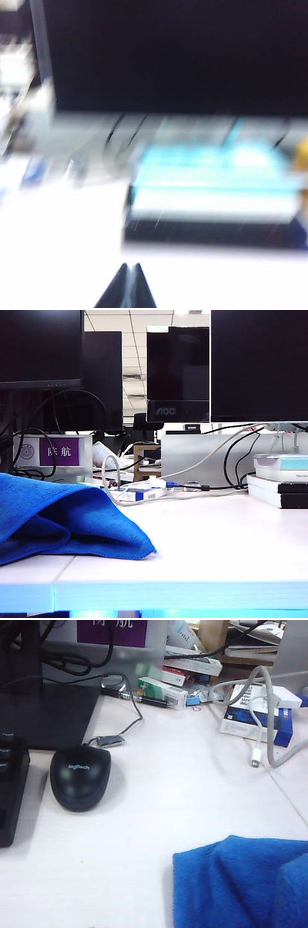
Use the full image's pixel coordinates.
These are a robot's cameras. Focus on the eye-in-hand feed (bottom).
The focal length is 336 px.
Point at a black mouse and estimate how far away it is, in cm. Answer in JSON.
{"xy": [81, 776], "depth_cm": 32.2}
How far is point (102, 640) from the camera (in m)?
0.544
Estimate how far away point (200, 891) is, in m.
0.246
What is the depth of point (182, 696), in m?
0.546
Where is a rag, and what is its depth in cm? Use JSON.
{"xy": [267, 906], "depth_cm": 22.2}
